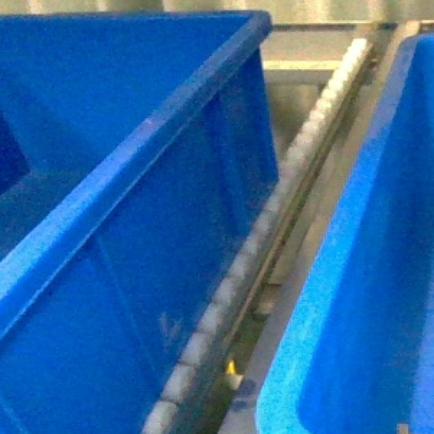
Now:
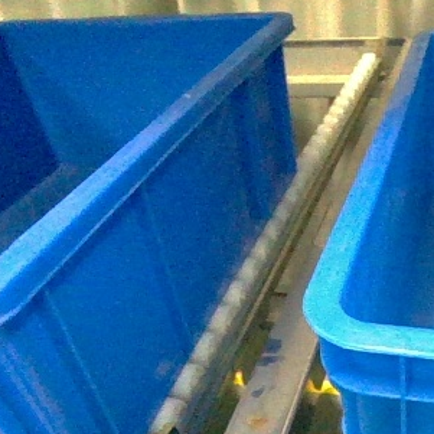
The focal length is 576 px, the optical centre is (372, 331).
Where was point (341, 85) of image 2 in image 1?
[330, 73]
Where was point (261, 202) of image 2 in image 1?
[240, 214]
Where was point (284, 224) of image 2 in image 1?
[265, 236]
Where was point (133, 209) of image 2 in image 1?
[86, 258]
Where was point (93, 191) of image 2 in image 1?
[36, 246]
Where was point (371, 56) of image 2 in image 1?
[361, 42]
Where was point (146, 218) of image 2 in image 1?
[102, 264]
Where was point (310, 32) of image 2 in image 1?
[299, 15]
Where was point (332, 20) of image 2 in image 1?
[322, 3]
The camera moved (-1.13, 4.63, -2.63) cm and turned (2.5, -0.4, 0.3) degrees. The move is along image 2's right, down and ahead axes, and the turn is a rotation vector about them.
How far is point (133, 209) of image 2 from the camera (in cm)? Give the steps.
In image 1: (86, 258)
Lens distortion: small
Without the rotation = (86, 258) rotated by (-2.5, 0.4, -0.3) degrees = (92, 285)
Shift in y = 285 - 209 = 76 px
Pixels from centre = 285 - 331 = -46 px
Depth = (focal length · move down - pixels from centre · move ahead) / shift = (576 · 4.63 - (-46) · (-2.63)) / 76 = (2666.88 - 120.98) / 76 = 2545.9 / 76 = 33.5 cm
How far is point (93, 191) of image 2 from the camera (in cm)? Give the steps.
In image 1: (36, 246)
Lens distortion: small
Without the rotation = (36, 246) rotated by (-2.5, 0.4, -0.3) degrees = (43, 274)
Shift in y = 274 - 191 = 83 px
Pixels from centre = 274 - 331 = -57 px
Depth = (focal length · move down - pixels from centre · move ahead) / shift = (576 · 4.63 - (-57) · (-2.63)) / 83 = (2666.88 - 149.91) / 83 = 2516.97 / 83 = 30.3 cm
